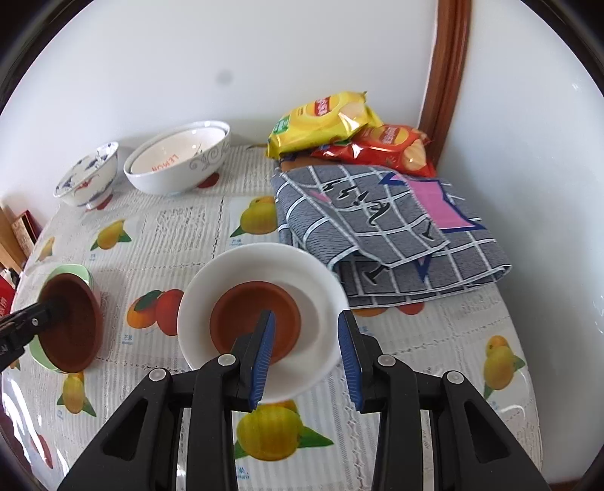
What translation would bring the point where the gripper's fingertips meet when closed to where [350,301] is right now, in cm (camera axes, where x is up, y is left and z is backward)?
(-0.2, -3.8, -7.4)

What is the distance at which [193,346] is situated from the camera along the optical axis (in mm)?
139

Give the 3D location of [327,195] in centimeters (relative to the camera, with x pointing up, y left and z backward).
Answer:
(7.3, -2.4, -26.2)

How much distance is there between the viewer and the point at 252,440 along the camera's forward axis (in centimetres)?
14.1

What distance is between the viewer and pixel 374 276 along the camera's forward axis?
216 millimetres

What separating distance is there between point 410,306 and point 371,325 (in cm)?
4.8

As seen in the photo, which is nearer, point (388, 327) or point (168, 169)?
point (388, 327)

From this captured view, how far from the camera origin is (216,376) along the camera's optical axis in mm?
65

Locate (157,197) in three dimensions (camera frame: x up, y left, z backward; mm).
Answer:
(101, 250, -323)

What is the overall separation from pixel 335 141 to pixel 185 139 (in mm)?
292

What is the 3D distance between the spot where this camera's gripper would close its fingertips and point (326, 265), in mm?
51

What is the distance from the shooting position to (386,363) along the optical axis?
71mm

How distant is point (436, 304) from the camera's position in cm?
22.0

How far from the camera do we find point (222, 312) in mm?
171

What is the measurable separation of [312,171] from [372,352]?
0.251 meters

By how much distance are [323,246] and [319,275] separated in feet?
0.071

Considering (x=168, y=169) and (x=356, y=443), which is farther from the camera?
(x=168, y=169)

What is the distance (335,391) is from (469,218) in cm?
26.4

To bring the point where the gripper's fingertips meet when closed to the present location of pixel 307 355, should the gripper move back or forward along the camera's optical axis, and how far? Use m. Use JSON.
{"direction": "forward", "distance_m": 0.025}

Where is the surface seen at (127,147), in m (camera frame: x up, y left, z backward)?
(0.252, 0.409, -0.369)

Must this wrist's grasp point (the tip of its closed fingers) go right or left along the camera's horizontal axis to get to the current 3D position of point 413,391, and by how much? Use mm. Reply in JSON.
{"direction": "right", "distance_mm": 31}

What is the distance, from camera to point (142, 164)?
321mm

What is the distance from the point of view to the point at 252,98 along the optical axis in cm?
37.3

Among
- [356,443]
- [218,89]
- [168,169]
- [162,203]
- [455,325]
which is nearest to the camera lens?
[356,443]

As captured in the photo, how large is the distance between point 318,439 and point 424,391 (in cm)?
13.5

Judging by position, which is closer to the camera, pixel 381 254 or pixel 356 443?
pixel 356 443

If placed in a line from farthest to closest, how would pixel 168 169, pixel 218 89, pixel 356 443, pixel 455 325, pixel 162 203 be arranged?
pixel 218 89, pixel 162 203, pixel 168 169, pixel 455 325, pixel 356 443
